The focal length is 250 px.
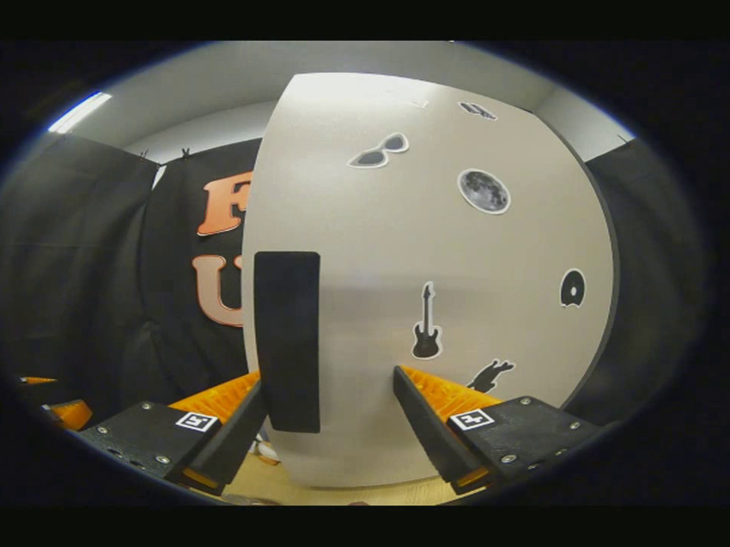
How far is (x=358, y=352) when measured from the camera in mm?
146

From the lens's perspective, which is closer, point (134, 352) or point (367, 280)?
point (367, 280)

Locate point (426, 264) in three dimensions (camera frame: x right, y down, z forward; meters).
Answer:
(0.040, -0.007, 0.154)

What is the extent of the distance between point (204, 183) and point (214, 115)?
102.3 centimetres

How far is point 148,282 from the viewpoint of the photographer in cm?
48.0

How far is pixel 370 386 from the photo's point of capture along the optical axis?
0.146 m

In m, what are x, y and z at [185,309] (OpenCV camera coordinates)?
(-0.478, 0.110, 0.516)

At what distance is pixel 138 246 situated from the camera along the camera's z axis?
441 mm

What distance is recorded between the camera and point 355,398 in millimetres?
144

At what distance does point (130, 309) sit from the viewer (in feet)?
1.334

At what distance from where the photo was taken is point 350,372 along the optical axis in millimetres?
145

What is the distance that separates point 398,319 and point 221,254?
0.538m

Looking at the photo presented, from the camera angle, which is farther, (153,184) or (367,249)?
(153,184)

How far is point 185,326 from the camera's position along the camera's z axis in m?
0.512

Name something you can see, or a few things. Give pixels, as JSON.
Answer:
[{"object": "dark handle", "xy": [288, 343]}]

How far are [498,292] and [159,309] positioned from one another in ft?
2.487

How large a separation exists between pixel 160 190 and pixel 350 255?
0.763m

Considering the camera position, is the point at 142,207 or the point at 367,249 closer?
the point at 367,249
